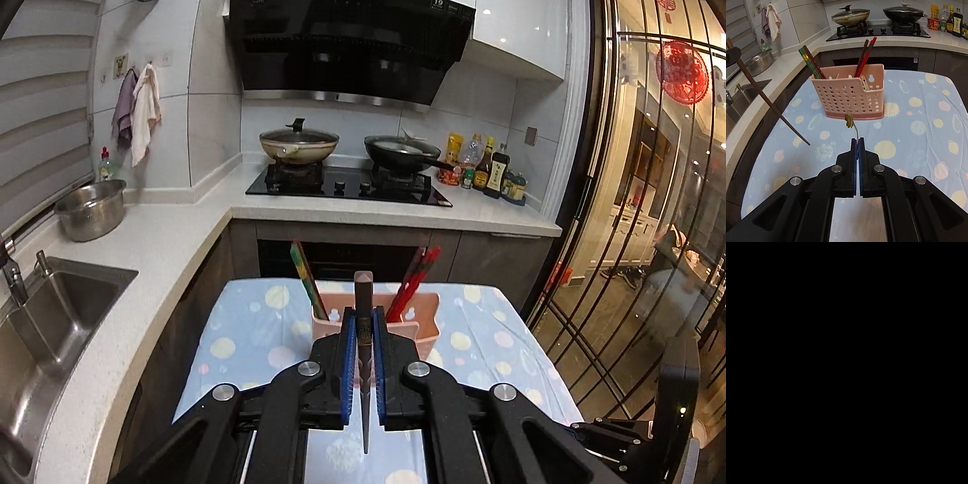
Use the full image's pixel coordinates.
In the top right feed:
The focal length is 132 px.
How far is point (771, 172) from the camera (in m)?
0.296
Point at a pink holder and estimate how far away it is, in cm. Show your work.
Pixel: (849, 94)
Endpoints: (846, 65), (848, 110)
Size in pixels = sqrt((848 - 846)^2 + (110 - 65)^2) = 45 px
Real size ≈ 12.3 cm
Distance = focal length * real size / size in pixels = 132 * 12.3 / 45 = 36.1 cm
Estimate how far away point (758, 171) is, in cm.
29.8
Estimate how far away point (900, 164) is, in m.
0.279
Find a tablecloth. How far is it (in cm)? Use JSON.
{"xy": [921, 128], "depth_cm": 33.5}
